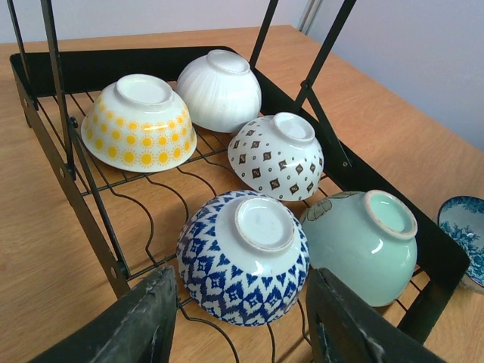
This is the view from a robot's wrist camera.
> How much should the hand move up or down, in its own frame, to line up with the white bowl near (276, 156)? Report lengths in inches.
down: 1.5
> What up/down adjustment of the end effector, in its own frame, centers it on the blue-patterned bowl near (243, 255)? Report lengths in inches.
down: 2.7
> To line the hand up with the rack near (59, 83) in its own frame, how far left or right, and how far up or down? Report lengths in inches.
left: 4.3; up: 1.9
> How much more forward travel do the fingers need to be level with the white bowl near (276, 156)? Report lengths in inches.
8.3
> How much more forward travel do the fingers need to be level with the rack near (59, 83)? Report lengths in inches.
4.2
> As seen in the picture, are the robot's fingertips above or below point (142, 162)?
Below
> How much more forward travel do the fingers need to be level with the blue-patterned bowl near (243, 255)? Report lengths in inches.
3.7
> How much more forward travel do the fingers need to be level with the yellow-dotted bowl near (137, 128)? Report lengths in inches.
7.6
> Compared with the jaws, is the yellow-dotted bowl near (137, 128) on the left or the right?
left
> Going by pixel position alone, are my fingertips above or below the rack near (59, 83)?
Below
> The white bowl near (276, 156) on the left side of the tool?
No
